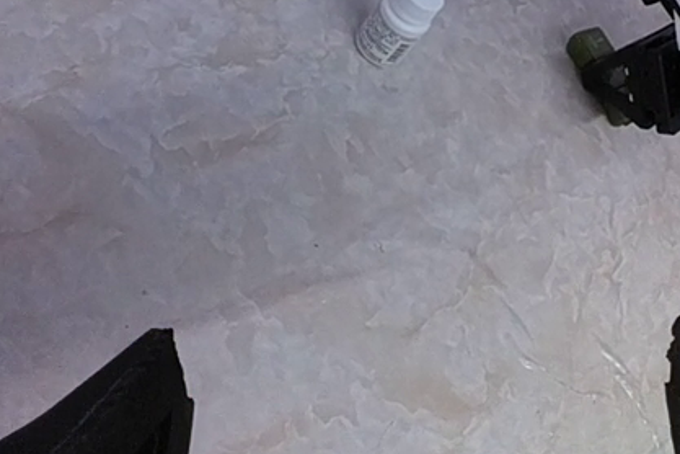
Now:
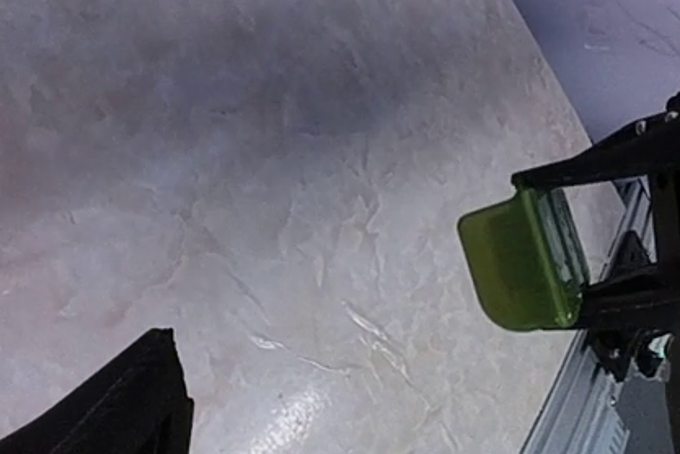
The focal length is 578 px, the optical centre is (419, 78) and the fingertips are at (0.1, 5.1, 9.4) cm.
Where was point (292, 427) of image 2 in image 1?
[545, 439]
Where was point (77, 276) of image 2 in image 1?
[383, 294]
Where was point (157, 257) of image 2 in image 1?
[448, 285]
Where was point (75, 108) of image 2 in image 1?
[383, 161]
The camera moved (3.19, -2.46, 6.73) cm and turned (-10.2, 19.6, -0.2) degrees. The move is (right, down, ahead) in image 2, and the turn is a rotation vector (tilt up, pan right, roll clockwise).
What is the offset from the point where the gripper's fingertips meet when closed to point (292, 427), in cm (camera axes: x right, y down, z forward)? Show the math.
Match in image 1: (545, 439)
Lens distortion: large, but it mostly cancels out here
Without the rotation = (545, 439) rotated by (10.2, -19.6, 0.2) degrees = (341, 305)
Shift in y = 305 - 427 = -122 px
Pixels from centre = 305 - 78 = 227 px
Depth = (focal length · move down - pixels from centre · move ahead) / shift = (578 · (-2.46) - 227 · 6.73) / (-122) = (-1421.88 - 1527.71) / (-122) = -2949.59 / (-122) = 24.2 cm
Right of the camera ≈ -6.2 cm
Down from the camera ≈ 17.0 cm
From the fingertips = (right, down, depth) - fingertips = (-6.2, 17.0, 24.2) - (0.1, 5.1, 9.4) = (-6.3, 11.9, 14.8) cm
If I closed now, would that point be between the fingertips? no
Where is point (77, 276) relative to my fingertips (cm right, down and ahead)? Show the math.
Match in image 1: (383, 294)
Lens distortion: too large to triangulate
Depth by eye ≈ 20.9 cm
Right of the camera ≈ -14.8 cm
Down from the camera ≈ 8.6 cm
From the fingertips = (right, down, depth) - fingertips = (-14.8, 8.6, 20.9) - (0.1, 5.1, 9.4) = (-14.9, 3.5, 11.5) cm
If I closed now, would that point be between the fingertips? no
